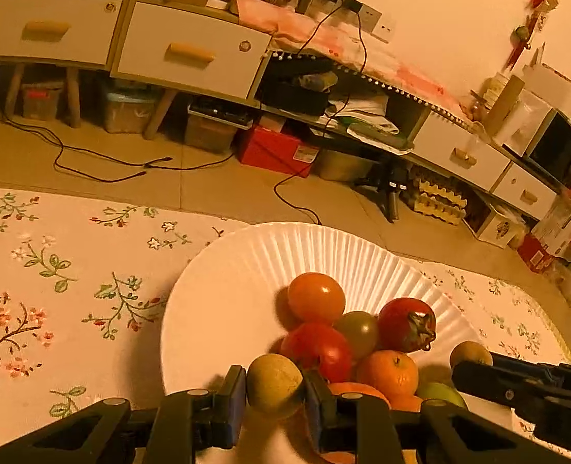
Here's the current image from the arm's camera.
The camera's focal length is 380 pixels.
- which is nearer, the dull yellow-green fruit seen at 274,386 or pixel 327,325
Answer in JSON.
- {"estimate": "dull yellow-green fruit seen at 274,386"}
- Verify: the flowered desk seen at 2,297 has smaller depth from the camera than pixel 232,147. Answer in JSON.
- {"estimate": true}
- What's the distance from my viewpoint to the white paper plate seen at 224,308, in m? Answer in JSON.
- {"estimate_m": 0.191}
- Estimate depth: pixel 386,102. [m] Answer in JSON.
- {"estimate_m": 1.182}
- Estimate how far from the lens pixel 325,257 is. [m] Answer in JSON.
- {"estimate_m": 0.255}
